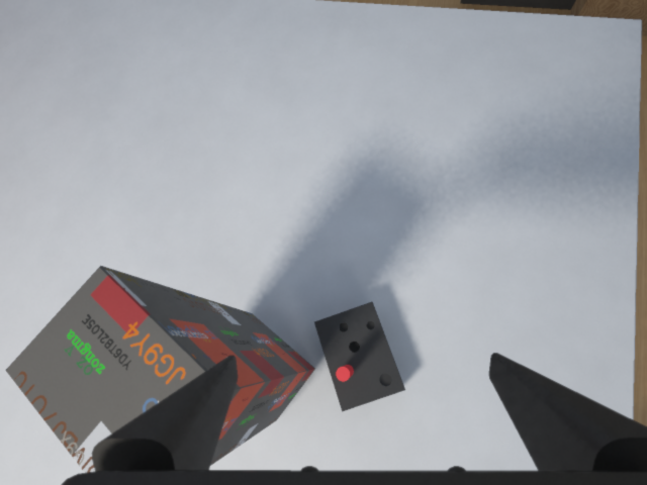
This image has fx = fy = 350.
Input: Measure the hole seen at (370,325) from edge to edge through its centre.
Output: roughly 0.008 metres
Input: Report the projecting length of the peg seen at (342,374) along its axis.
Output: roughly 0.048 metres
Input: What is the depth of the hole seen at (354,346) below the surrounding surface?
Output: roughly 0.010 metres
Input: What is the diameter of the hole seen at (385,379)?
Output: roughly 0.011 metres
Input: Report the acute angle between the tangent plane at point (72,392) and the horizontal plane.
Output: roughly 0 degrees
